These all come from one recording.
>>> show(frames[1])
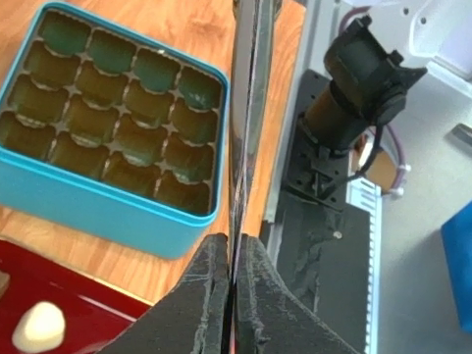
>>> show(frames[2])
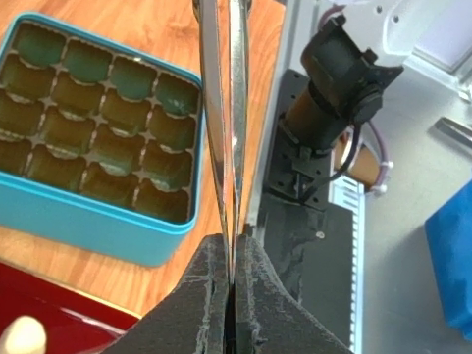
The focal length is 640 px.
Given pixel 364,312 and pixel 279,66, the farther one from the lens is pixel 279,66.
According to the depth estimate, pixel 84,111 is 53.5 centimeters from the camera.
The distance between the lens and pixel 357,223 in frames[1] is 65.2 centimeters.
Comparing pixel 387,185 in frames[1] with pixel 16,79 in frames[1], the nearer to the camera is pixel 16,79 in frames[1].
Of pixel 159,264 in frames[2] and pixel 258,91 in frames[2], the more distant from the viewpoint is pixel 258,91 in frames[2].
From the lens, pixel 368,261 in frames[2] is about 63.7 centimeters away.
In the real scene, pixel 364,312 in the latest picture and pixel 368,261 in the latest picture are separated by 6.2 centimeters, point to point.
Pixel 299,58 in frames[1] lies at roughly 78.5 centimeters from the camera.
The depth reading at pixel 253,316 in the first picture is 9.4 centimeters.
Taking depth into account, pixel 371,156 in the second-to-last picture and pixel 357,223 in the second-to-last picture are 7.2 centimeters apart.
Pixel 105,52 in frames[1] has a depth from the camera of 56.3 centimeters.
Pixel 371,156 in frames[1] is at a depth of 66.6 centimeters.
